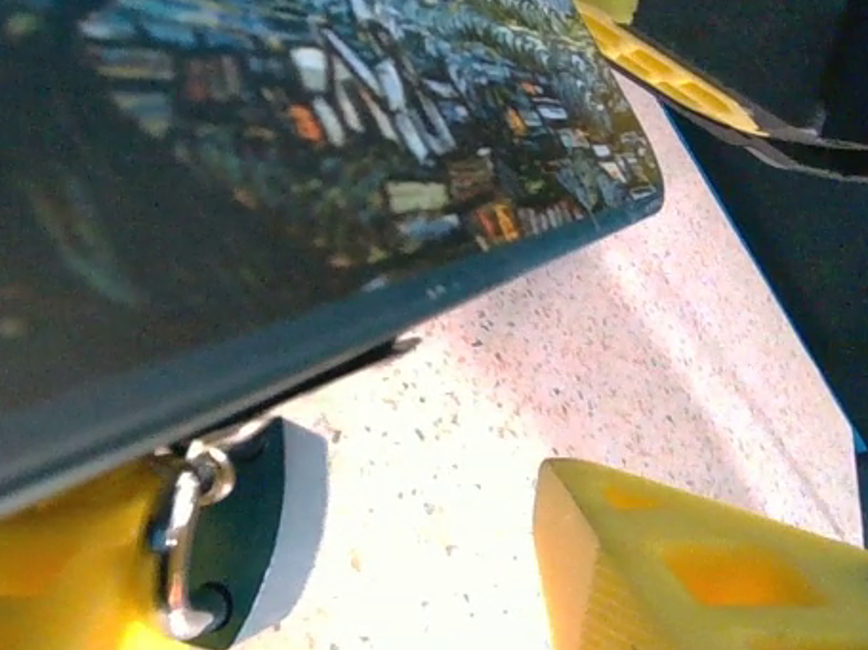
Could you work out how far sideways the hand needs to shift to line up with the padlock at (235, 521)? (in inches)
Left: 0.6 in.
